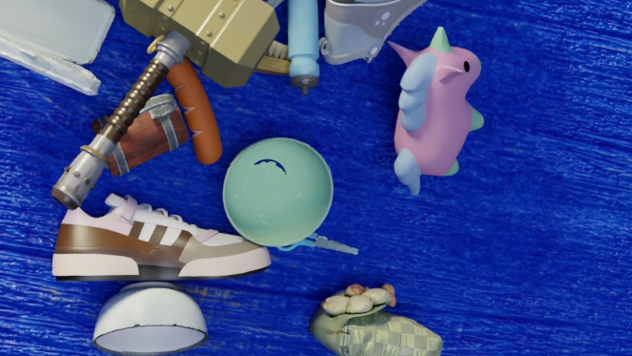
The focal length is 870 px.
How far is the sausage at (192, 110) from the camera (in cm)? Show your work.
Edges: (178, 63), (215, 162)
Real span across the view ≈ 14.2 cm
Span in the image = √((215 − 178)² + (162 − 63)²) = 106 px
Distance from the camera = focal length × real span ÷ span in the image = 870 × 14.2 ÷ 106 = 116.5 cm
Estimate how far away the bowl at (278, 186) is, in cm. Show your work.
Edges: (222, 192), (333, 192)
Real span across the view ≈ 15.2 cm
Span in the image = 333 − 222 = 111 px
Distance from the camera = focal length × real span ÷ span in the image = 870 × 15.2 ÷ 111 = 119.1 cm
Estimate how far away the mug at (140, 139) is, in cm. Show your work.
Edges: (108, 160), (187, 128)
Real span across the view ≈ 11.2 cm
Span in the image = √((187 − 108)² + (160 − 128)²) = 85 px
Distance from the camera = focal length × real span ÷ span in the image = 870 × 11.2 ÷ 85 = 114.6 cm
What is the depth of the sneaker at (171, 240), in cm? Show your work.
Edges: (53, 253), (270, 256)
Real span across the view ≈ 29.3 cm
Span in the image = √((270 − 53)² + (256 − 253)²) = 217 px
Distance from the camera = focal length × real span ÷ span in the image = 870 × 29.3 ÷ 217 = 117.5 cm
